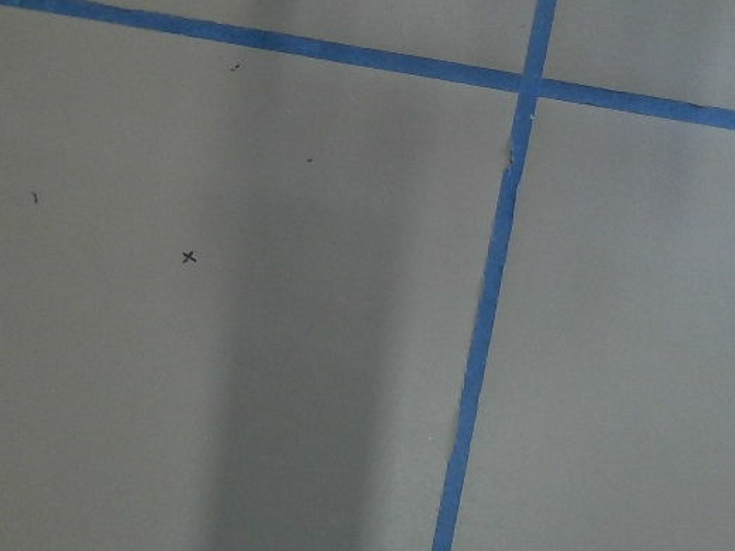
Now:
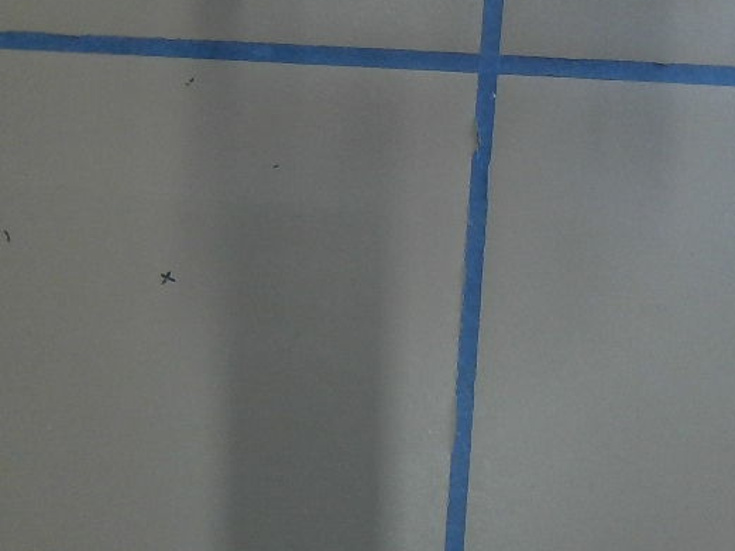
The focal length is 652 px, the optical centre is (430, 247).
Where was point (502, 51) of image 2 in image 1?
[545, 75]
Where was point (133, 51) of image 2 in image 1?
[182, 31]
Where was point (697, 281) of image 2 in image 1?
[708, 320]
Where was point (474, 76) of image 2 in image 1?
[514, 96]
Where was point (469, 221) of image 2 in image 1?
[492, 237]
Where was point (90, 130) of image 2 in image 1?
[131, 103]
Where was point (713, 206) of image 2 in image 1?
[732, 249]
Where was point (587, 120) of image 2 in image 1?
[619, 151]
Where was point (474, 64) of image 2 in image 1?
[516, 84]
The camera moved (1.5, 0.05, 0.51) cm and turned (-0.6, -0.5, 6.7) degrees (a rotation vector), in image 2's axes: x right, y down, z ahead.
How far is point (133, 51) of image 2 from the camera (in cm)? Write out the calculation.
Match in image 1: (182, 31)
Lens distortion: small
Corrected for the turn = (182, 31) rotated by (0.6, 0.5, -6.7) degrees = (164, 54)
Parallax in x = 164 - 133 = 31 px
Pixels from centre = 164 - 430 = -266 px
Depth = (focal length · move right - pixels from centre · move ahead) / parallax = (652 · 1.5 - (-266) · 0.51) / 31 = (978 - (-135.66)) / 31 = 1113.66 / 31 = 35.9 cm
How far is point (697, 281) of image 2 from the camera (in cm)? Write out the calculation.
Match in image 1: (708, 320)
Lens distortion: small
Corrected for the turn = (708, 320) rotated by (0.6, 0.5, -6.7) degrees = (721, 280)
Parallax in x = 721 - 697 = 24 px
Pixels from centre = 721 - 430 = 291 px
Depth = (focal length · move right - pixels from centre · move ahead) / parallax = (652 · 1.5 - 291 · 0.51) / 24 = (978 - 148.41) / 24 = 829.59 / 24 = 34.6 cm
